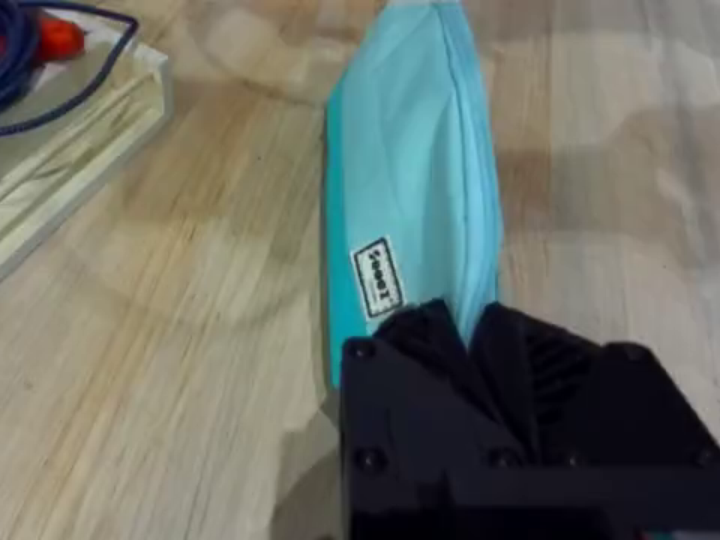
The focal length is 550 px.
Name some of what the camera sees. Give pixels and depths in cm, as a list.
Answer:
- small white label [378,276]: 22.4 cm
- fabric [414,195]: 21.9 cm

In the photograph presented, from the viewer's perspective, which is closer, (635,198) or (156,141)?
(156,141)

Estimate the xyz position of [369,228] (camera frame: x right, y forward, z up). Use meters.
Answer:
(0.004, 0.230, 0.017)

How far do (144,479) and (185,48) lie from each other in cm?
27.4

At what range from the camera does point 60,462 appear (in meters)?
0.206

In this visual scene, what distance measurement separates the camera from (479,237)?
0.623ft

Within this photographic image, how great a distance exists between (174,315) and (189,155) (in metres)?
0.104

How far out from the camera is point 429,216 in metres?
0.212

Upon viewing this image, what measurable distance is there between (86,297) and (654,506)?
0.235 metres

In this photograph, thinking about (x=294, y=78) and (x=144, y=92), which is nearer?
(x=144, y=92)

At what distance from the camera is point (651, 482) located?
91mm

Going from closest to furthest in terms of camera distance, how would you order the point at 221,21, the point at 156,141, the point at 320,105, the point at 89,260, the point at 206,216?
the point at 89,260 → the point at 206,216 → the point at 156,141 → the point at 320,105 → the point at 221,21

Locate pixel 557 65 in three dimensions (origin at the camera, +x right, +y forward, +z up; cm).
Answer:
(15.3, 43.6, 16.0)

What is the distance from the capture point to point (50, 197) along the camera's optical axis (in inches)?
10.41

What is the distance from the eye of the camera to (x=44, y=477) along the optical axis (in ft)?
0.661

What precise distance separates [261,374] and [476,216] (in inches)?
4.65

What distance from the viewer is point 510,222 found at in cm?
33.0

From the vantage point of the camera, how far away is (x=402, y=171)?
0.224 m
